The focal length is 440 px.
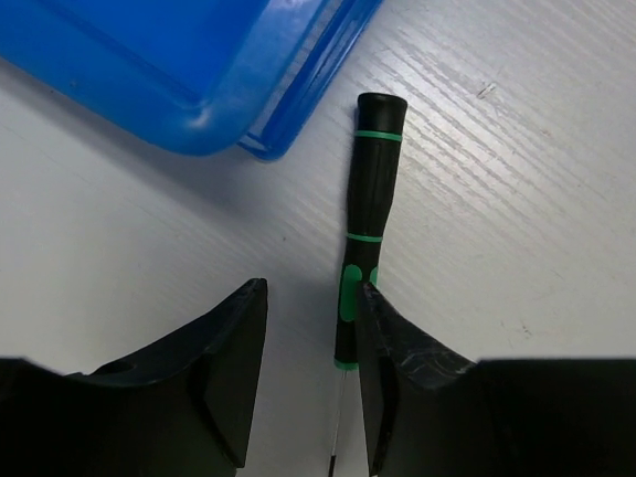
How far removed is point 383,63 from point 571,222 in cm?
9.1

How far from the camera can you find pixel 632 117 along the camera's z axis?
6.04 inches

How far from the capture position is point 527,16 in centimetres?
15.1

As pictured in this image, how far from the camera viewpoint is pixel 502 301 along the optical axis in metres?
0.163

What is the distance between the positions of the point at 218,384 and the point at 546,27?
15.9 cm

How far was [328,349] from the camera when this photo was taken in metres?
0.169

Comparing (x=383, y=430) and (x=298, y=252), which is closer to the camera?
(x=383, y=430)

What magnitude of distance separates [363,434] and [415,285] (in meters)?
0.064

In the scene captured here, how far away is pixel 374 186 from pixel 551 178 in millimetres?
66

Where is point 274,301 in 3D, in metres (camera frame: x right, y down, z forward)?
(-0.017, 0.024, 0.168)

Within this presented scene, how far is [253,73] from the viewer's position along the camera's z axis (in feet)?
0.256

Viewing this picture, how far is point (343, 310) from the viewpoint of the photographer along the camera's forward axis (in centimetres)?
15.8

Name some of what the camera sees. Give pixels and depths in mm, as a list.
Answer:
- thin green-and-black screwdriver (369,209): 152 mm
- blue tray (200,49): 157 mm

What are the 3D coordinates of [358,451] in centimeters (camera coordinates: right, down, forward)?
(1.6, 8.6, 17.3)

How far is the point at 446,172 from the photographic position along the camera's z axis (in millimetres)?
159

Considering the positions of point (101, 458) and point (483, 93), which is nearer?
point (101, 458)

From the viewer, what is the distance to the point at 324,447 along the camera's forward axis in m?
0.173

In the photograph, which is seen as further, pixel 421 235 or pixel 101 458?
pixel 421 235
